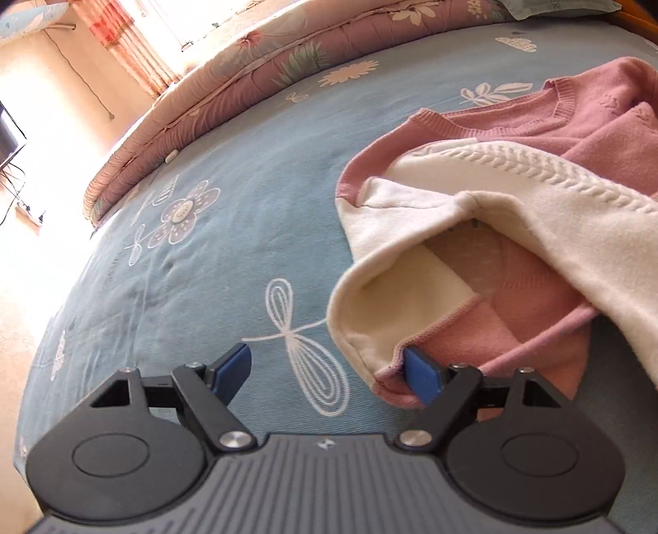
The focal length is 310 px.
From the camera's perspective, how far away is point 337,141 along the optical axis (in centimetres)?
40.5

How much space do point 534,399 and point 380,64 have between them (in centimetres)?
71.5

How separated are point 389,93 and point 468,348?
1.516 ft

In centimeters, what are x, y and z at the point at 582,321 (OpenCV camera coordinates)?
(13.7, 2.4, 12.0)

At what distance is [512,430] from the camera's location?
0.055m

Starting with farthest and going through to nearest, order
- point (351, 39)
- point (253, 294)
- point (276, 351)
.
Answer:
point (351, 39) > point (253, 294) > point (276, 351)

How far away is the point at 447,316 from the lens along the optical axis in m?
0.150

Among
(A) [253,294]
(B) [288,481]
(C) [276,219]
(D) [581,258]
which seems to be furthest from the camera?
(C) [276,219]

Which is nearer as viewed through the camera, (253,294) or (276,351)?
(276,351)

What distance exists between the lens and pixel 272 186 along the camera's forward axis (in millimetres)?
402

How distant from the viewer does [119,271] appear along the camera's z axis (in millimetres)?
512

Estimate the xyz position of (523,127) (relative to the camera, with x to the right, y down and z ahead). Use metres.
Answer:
(0.221, -0.168, 0.259)

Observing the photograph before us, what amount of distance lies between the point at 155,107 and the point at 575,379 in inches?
45.09

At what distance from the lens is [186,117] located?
31.45 inches

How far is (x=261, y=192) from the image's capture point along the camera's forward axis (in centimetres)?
40.9

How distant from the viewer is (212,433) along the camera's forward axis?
63 mm

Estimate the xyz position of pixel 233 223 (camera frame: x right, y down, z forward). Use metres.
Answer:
(-0.124, -0.073, 0.393)

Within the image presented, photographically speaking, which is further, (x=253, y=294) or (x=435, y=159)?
(x=253, y=294)

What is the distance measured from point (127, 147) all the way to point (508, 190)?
1160 mm

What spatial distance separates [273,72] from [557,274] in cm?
84.6

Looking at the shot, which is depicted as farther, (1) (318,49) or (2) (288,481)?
(1) (318,49)

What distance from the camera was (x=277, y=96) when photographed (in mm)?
727

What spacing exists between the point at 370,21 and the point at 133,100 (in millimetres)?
2316
